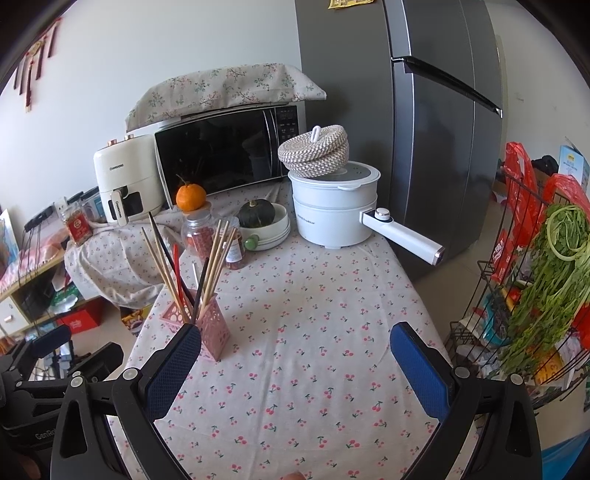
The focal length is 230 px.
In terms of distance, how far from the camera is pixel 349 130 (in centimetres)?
67.9

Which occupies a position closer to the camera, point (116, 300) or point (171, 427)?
point (171, 427)

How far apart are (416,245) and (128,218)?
0.803 meters

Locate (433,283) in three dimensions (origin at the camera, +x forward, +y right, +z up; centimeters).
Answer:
(85.6, 59.1, -10.1)

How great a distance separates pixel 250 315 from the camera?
430 mm

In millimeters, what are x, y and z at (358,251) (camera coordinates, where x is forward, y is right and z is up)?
(566, 159, 20)

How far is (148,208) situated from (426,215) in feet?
3.074

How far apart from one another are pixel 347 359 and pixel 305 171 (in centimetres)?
38.9

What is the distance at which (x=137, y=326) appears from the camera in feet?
2.249

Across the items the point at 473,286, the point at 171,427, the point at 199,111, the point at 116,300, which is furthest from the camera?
the point at 473,286

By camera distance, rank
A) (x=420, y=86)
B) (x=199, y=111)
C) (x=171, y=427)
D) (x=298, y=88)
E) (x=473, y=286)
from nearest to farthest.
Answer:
(x=171, y=427)
(x=420, y=86)
(x=199, y=111)
(x=298, y=88)
(x=473, y=286)

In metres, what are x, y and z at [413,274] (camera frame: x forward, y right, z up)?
(0.817, 0.462, -0.059)

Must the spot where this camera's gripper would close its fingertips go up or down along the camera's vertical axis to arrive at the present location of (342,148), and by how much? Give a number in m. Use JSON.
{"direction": "up", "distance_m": 0.283}

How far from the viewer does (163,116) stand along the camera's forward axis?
433 millimetres

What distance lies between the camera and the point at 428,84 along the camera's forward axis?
0.397 m

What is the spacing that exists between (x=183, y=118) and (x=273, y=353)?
639 millimetres

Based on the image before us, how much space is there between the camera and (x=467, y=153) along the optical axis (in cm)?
60.7

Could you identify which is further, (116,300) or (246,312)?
(116,300)

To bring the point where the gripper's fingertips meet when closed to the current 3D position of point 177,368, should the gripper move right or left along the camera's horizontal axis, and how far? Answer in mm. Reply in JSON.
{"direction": "left", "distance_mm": 55}

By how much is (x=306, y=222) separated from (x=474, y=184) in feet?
2.653

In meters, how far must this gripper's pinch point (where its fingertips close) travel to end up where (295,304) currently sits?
0.322

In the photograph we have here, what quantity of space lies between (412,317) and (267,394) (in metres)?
0.291

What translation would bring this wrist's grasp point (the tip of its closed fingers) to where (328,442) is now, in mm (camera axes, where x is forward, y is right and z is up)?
(97, 41, -204)

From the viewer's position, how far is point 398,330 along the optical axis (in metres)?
0.100

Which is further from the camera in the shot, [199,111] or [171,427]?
[199,111]

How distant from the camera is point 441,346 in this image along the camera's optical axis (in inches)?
12.57

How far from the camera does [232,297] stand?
0.471 metres
